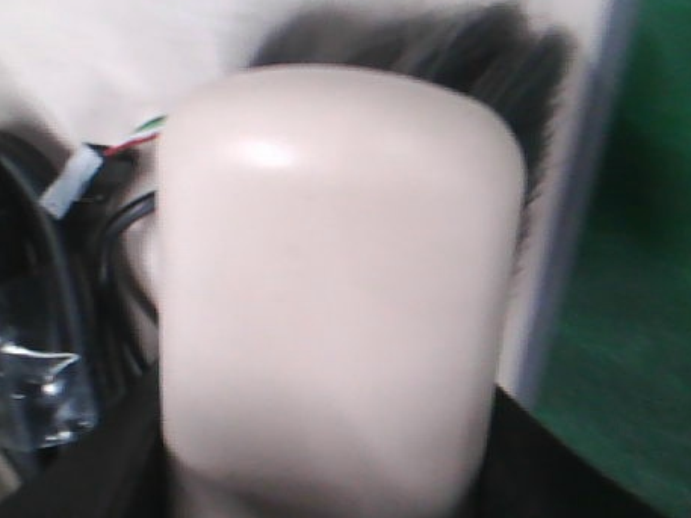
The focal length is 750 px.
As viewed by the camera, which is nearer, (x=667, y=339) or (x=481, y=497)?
(x=481, y=497)

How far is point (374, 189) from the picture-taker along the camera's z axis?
0.09 m

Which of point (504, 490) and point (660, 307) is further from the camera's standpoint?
point (660, 307)

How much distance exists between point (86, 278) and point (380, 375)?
0.412 ft

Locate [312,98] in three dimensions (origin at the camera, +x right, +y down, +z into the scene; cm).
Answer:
(-0.4, -1.9, 8.6)

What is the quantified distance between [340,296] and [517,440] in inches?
1.16

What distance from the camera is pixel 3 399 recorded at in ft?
0.66

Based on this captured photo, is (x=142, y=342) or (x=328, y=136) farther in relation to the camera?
(x=142, y=342)

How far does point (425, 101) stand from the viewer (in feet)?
0.29

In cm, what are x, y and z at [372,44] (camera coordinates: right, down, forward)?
(0.6, -4.7, 16.0)

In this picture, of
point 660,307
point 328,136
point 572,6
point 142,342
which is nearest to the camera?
point 328,136

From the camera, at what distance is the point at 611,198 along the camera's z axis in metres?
0.17

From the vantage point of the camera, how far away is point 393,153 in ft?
0.28

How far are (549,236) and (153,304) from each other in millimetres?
109

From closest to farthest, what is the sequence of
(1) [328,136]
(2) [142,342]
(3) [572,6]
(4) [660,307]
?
(1) [328,136]
(3) [572,6]
(4) [660,307]
(2) [142,342]

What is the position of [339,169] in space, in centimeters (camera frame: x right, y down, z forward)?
(-0.1, -1.0, 8.5)

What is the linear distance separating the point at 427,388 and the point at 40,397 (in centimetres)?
14.2

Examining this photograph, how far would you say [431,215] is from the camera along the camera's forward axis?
0.09 m

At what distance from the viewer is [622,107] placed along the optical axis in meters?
0.16

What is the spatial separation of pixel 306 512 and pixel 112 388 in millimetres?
125

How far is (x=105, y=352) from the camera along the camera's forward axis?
203mm

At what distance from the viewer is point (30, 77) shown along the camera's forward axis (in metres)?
0.18

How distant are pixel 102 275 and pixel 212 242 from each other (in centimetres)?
11.7
